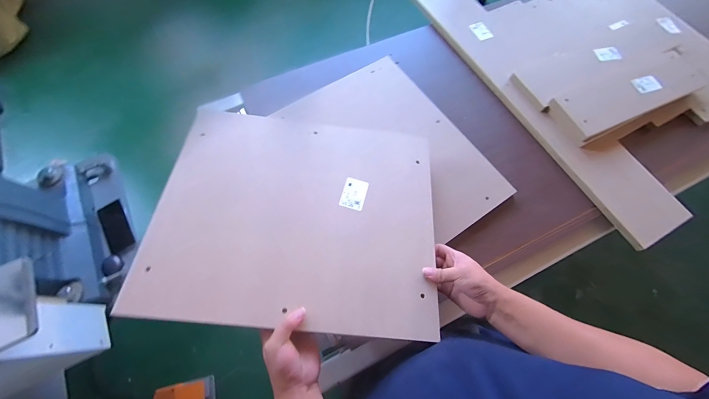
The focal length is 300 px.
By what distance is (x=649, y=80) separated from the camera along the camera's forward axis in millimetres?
723

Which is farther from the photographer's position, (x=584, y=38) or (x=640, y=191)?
(x=584, y=38)

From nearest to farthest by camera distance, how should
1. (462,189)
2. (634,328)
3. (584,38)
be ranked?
1. (462,189)
2. (584,38)
3. (634,328)

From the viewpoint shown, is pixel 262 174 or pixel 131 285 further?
pixel 262 174

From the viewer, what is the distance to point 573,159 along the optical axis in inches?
26.79

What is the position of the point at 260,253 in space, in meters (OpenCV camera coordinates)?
(-0.150, 0.086, 0.479)

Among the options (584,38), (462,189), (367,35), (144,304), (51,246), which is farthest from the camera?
(367,35)

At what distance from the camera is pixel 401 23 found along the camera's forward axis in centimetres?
198.9

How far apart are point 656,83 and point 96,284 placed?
4.894 feet

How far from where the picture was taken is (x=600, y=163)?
2.296ft

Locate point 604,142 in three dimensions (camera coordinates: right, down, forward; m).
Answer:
(0.590, -0.133, 0.705)

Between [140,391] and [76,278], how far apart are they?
2.497 feet

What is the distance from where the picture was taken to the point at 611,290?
62.52 inches

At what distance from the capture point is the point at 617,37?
0.872 metres

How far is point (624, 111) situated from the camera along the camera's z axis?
964 mm

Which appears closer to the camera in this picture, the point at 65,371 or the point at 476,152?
the point at 476,152

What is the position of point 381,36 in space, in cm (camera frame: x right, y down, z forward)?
(17.6, -108.1, 197.7)

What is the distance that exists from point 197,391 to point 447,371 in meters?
1.184

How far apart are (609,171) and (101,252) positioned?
133.0cm

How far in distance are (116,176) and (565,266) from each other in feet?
6.752

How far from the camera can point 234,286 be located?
0.447 m

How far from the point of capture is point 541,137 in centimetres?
70.1

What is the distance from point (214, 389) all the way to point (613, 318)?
75.57 inches
